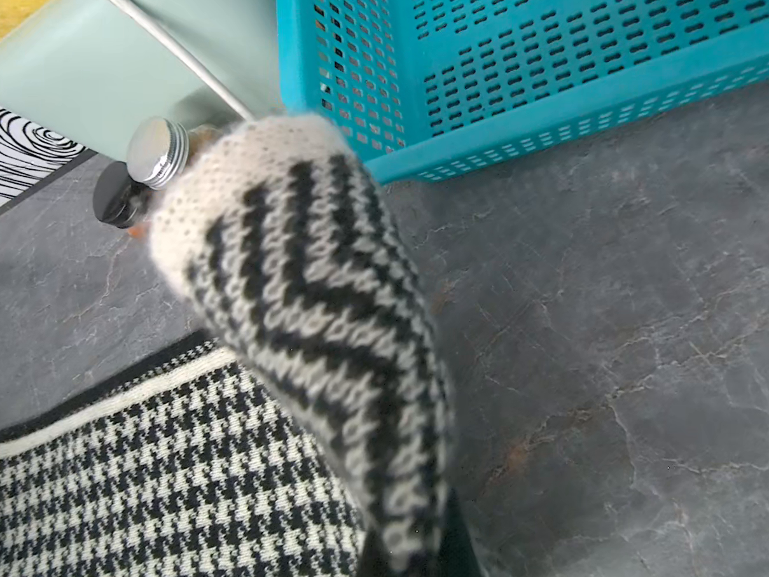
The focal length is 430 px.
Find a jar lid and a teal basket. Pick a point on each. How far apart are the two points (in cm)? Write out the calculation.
Jar lid: pixel (158, 149), depth ~ 26.8 cm
Teal basket: pixel (514, 3), depth ~ 30.9 cm
Difference in the image plane ~ 25.6 cm
Depth difference = 30.9 - 26.8 = 4.1 cm
Total distance = sqrt(difference in the image plane**2 + depth difference**2) = sqrt(25.6**2 + 4.1**2) = 25.9 cm
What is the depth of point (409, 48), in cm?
33.9
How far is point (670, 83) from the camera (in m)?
0.160
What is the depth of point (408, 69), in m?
0.333
